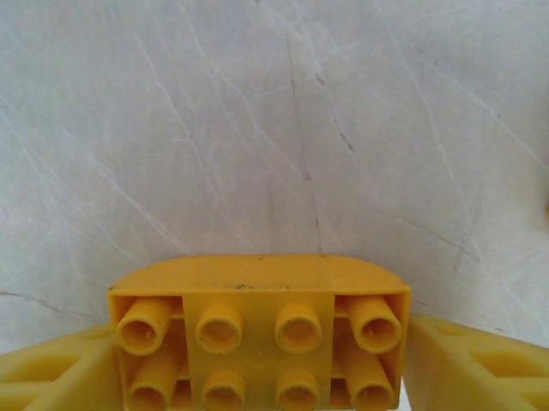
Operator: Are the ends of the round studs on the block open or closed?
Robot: The ends of the round studs are open and hollow.
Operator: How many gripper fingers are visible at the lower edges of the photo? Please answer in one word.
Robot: Two
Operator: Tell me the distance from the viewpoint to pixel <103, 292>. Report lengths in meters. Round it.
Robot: 0.09 m
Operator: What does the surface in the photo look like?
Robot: The surface is grey with thin, pale veins, resembling marble.
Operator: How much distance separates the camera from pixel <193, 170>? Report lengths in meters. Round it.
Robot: 0.08 m
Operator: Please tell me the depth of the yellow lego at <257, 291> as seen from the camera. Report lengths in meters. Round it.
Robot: 0.07 m
